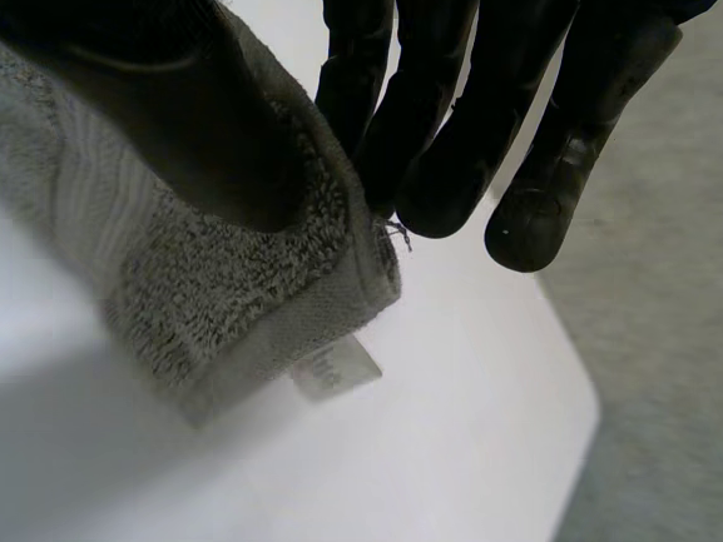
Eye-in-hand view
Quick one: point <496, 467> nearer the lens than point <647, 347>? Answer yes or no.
yes
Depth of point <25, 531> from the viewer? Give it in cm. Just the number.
20.7
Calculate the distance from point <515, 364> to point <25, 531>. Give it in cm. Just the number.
47.3
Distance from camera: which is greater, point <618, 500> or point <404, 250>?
point <618, 500>
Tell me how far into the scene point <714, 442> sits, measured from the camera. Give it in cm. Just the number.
62.2
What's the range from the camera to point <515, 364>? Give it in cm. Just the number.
55.9
